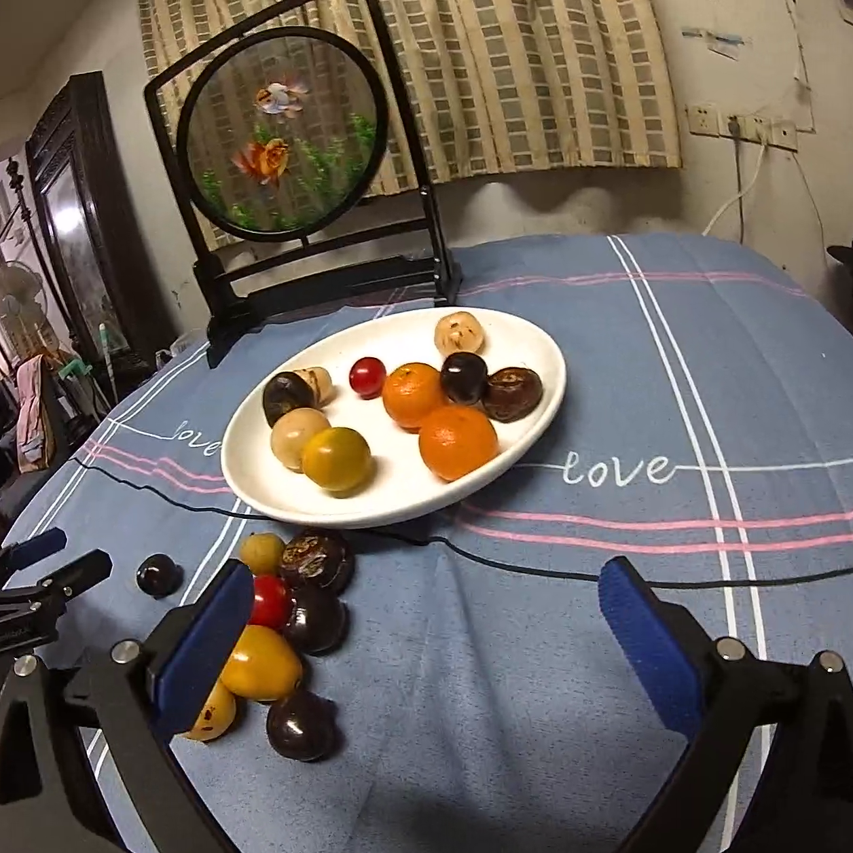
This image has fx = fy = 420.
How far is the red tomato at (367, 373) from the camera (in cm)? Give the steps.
Physical size ≈ 3.3 cm
Endpoints: (360, 396), (373, 357)
Size in the image = √((373 - 360)² + (396 - 357)²) = 41 px
Distance from the camera = focal length × physical size / size in the image = 420 × 3.3 / 41 = 33.8 cm
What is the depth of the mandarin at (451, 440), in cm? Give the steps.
Physical size ≈ 4.2 cm
Endpoints: (422, 457), (489, 421)
Size in the image = √((489 - 422)² + (457 - 421)²) = 76 px
Distance from the camera = focal length × physical size / size in the image = 420 × 4.2 / 76 = 23.2 cm
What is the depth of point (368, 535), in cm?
23.5
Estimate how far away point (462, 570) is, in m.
0.201
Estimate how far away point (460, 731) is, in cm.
13.5
